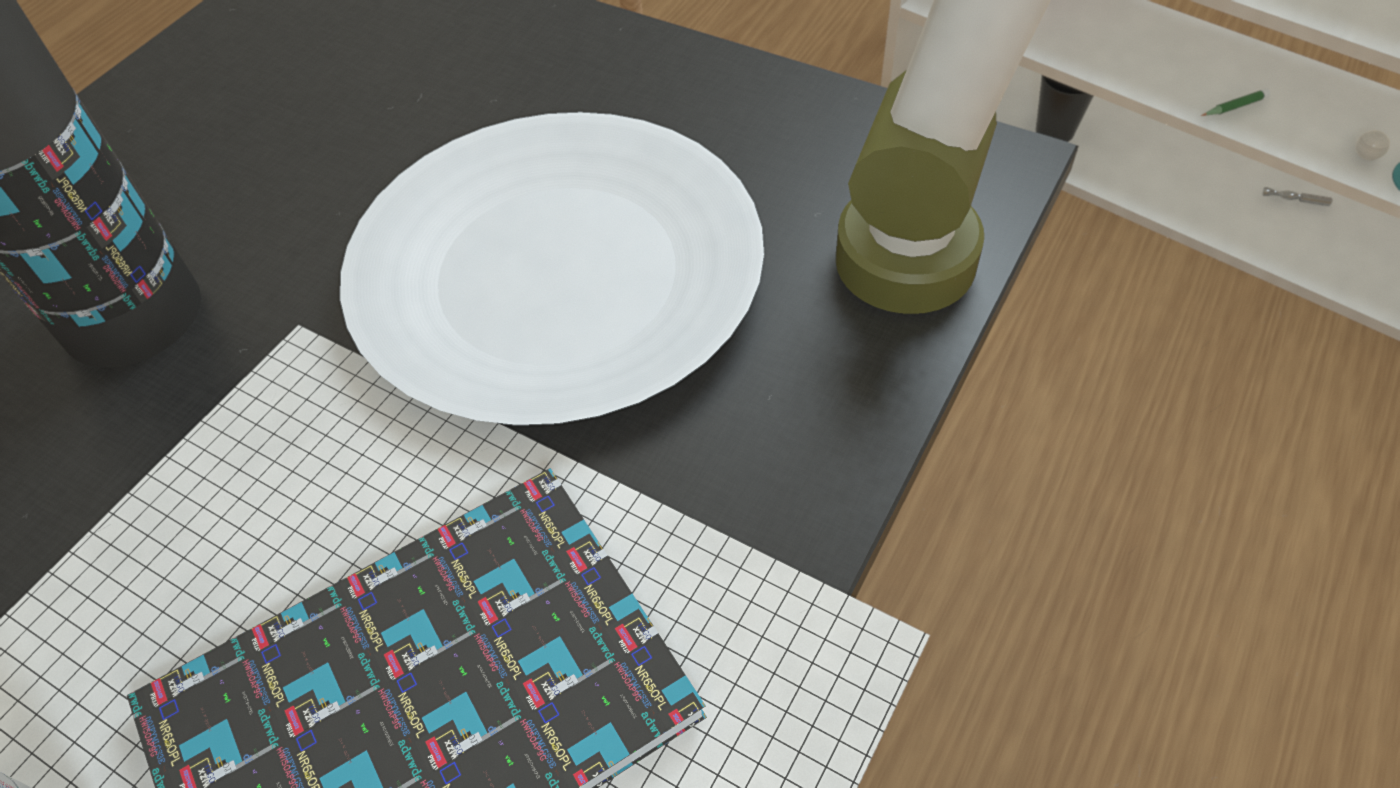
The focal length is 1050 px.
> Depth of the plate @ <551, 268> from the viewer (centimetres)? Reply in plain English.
In this image, the depth of the plate @ <551, 268> is roughly 67.8 centimetres.
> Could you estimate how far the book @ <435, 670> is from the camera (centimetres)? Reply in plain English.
The book @ <435, 670> has a depth from the camera of 50.5 centimetres.
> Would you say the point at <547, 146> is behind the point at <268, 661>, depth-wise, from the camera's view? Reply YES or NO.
YES
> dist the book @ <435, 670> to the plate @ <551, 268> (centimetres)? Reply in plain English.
Measured in 3D, the distance from the book @ <435, 670> to the plate @ <551, 268> is 27.7 centimetres.
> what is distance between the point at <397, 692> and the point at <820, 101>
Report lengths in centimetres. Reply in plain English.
A string stretched from the point at <397, 692> to the point at <820, 101> would measure 50.6 centimetres.
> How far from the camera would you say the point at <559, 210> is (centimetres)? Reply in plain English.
The camera is separated from the point at <559, 210> by 70.9 centimetres.
